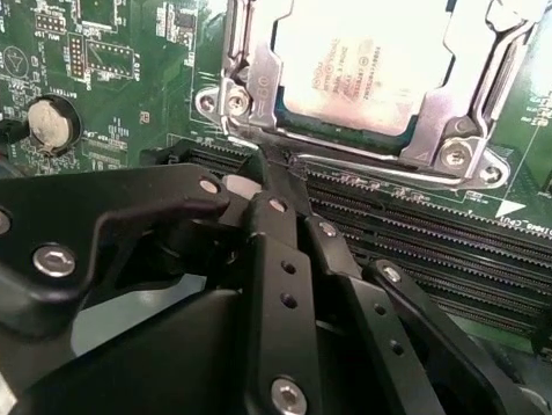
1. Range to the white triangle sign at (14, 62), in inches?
About 6.9 inches
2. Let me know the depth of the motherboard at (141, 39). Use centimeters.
About 15.5 centimeters
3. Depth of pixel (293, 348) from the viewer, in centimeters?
About 7.2 centimeters
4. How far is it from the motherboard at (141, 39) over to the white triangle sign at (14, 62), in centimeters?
About 6.2 centimeters
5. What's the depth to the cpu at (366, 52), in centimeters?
About 13.0 centimeters
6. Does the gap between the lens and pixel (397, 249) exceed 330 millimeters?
No
